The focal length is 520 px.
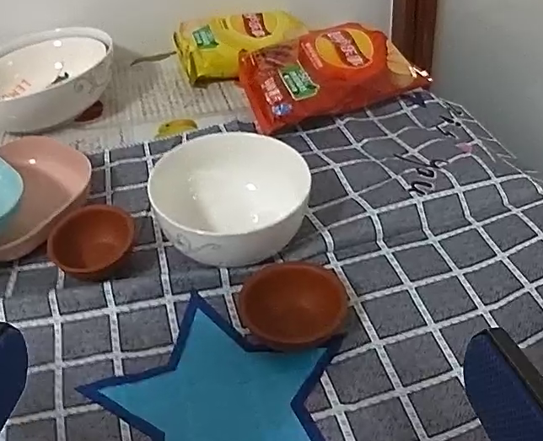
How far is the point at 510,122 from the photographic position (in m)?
0.630

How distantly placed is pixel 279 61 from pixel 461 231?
0.257 meters

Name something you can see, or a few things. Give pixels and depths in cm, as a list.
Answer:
- white bowl (228, 210): 42.7 cm
- blue star (235, 425): 30.0 cm

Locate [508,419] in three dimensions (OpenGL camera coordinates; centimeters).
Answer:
(4.7, -4.0, -9.1)

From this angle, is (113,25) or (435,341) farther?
(113,25)

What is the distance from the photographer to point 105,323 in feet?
1.169

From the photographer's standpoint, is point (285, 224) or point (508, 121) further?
point (508, 121)

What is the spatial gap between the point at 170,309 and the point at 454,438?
21.2 cm

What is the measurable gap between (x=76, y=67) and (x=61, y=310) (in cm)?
38.9

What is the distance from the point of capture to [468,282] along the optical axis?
374mm

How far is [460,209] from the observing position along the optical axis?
0.427 metres

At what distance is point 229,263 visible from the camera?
14.58 inches

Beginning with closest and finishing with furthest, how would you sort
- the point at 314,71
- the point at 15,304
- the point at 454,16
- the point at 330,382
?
the point at 330,382, the point at 15,304, the point at 314,71, the point at 454,16

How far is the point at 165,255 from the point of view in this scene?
40.9 centimetres

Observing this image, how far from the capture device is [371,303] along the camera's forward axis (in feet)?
1.191

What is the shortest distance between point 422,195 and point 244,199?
0.150m

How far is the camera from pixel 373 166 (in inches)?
18.50

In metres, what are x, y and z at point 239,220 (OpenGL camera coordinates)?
(-0.026, 0.000, -0.425)
